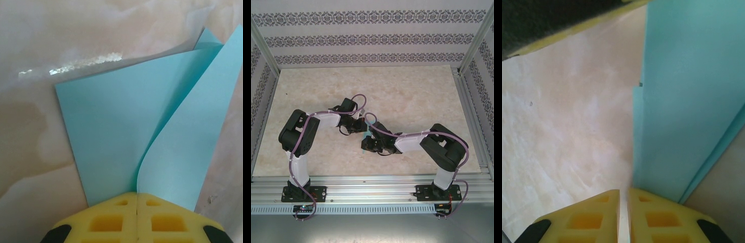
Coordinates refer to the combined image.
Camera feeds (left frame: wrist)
Along the viewing direction, how far away is the marbled beige tabletop at (8, 57)?
Around 5.6 cm
Given the spot at pixel (100, 156) and the spot at pixel (225, 142), return the one closer to the camera.
The spot at pixel (100, 156)
How far off is the spot at pixel (14, 219) from whoever took this picture?
Around 6.6 cm
How far back from the lens is the spot at pixel (91, 157)?
Around 7.7 cm
Would you say the spot at pixel (150, 195) is behind the spot at pixel (189, 182), depth-wise, from the camera's view? Yes or no?
No
Give me the direct distance from the marbled beige tabletop at (8, 57) to the spot at pixel (150, 195).
Around 6.8 cm
